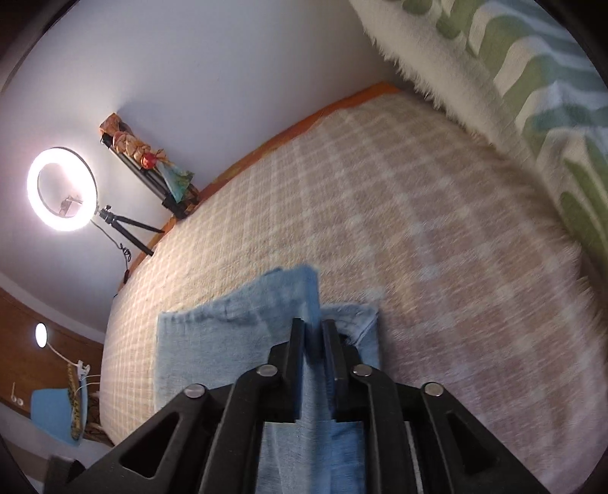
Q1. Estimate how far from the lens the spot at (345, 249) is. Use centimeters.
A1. approx. 21.4 cm

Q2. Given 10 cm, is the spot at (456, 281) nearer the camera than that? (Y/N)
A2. N

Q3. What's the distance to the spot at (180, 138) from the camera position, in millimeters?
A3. approx. 414 mm

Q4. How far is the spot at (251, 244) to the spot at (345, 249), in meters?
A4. approx. 0.134 m

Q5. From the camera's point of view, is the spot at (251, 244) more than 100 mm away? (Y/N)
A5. Y

